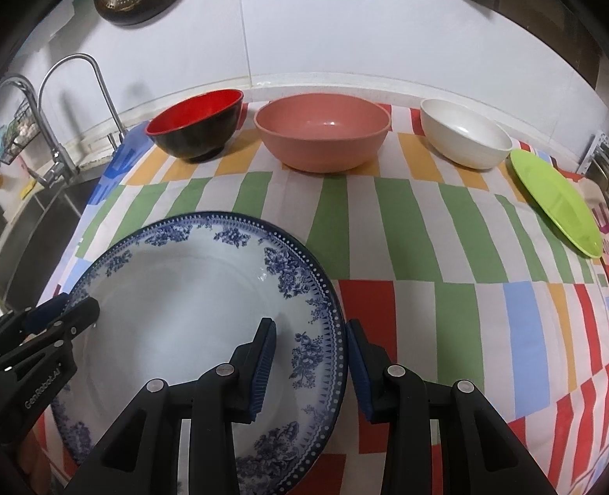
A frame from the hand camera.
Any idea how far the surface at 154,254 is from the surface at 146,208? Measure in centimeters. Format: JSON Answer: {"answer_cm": 8.7}
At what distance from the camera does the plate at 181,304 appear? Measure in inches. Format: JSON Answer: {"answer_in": 4.9}
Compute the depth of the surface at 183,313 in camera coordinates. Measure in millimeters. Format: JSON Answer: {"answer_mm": 121}
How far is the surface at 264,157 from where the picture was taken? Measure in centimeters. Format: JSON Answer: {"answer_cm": 22.5}
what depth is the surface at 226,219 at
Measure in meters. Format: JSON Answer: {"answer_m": 0.147}
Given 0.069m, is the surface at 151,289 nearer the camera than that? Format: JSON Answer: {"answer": false}
